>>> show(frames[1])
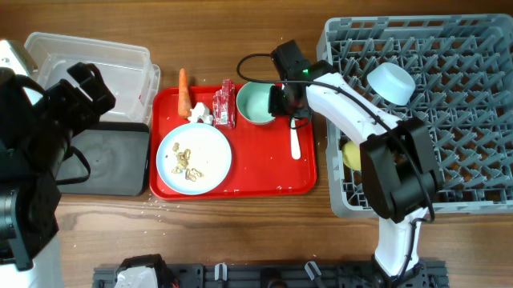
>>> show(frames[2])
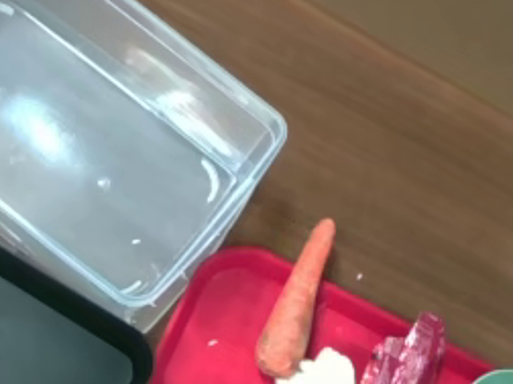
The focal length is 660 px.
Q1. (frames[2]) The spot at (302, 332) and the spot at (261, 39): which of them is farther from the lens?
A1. spot at (261, 39)

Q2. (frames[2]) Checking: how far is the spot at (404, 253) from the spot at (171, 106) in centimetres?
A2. 24.6

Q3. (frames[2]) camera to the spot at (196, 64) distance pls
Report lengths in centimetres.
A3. 49.9

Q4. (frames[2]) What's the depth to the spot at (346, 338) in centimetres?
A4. 54.9

